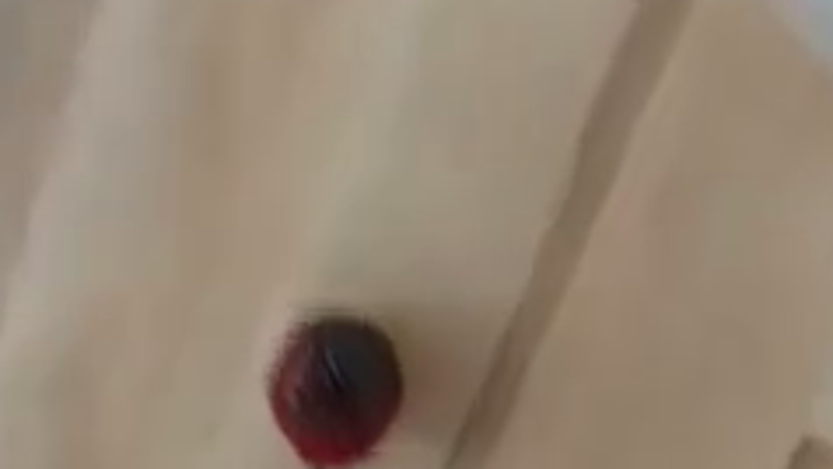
the tiny dark red berry, width Answer: 26 mm
Quick one: depth of the tiny dark red berry? Answer: 214 mm
